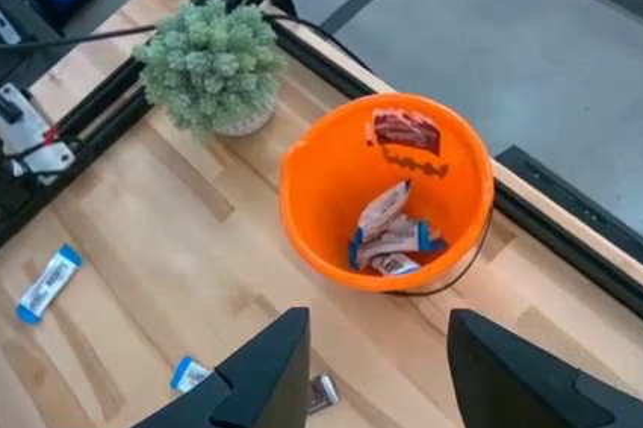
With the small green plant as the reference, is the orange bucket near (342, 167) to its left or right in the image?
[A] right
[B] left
A
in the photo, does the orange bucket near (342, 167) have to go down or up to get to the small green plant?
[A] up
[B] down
A
